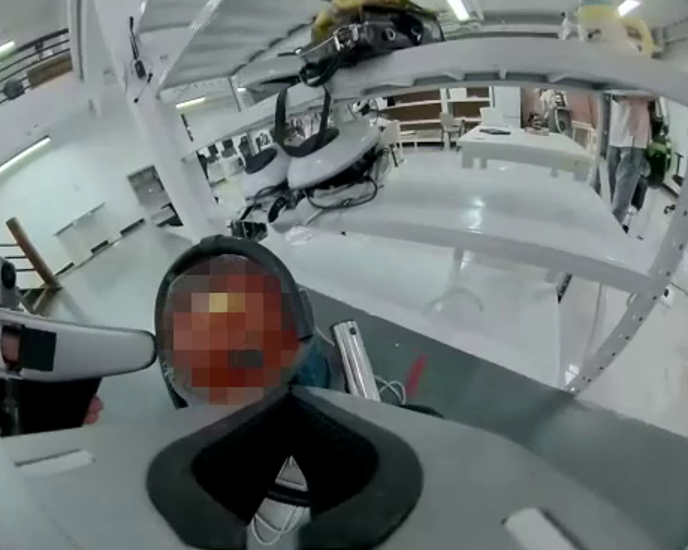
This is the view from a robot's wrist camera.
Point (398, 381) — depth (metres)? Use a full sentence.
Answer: In camera coordinates, point (398, 381) has a depth of 0.61 meters.
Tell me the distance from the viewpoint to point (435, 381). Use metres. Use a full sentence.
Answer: Point (435, 381) sits 0.60 meters from the camera.
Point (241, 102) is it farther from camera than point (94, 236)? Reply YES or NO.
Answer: NO
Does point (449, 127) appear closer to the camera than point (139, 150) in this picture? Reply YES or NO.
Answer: NO
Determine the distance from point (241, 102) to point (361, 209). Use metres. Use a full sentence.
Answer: The 3D distance between point (241, 102) and point (361, 209) comes to 1.44 meters.
